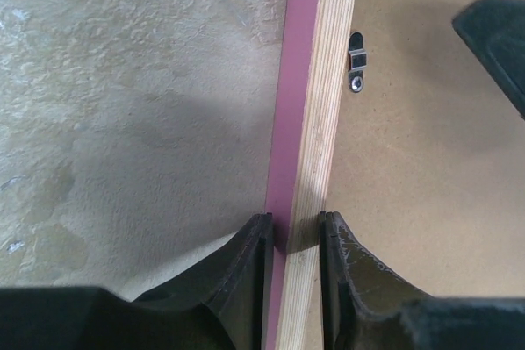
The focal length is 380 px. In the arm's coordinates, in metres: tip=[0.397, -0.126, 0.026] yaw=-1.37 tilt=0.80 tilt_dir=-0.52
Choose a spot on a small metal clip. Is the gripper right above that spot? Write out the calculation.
Small metal clip: pixel (357, 54)
Where the gripper would land: (298, 220)
Error right in the image ≈ 0.029 m
Error up in the image ≈ 0.063 m
Image right, in the arm's axes = (cos(yaw), sin(yaw)) = (cos(-1.37), sin(-1.37)) = (0.199, -0.980)
Image up, in the arm's axes = (-sin(yaw), cos(yaw)) = (0.980, 0.199)
Move = error right × image right + error up × image up = 0.029 × (0.199, -0.980) + 0.063 × (0.980, 0.199) = (0.068, -0.016) m
Target = tip + move = (0.397, -0.126) + (0.068, -0.016) = (0.465, -0.142) m
Distance to move = √(0.068² + (-0.016)²) = 0.070 m
Lined up (within 0.02 m)? 0.070 ≥ 0.02, so no
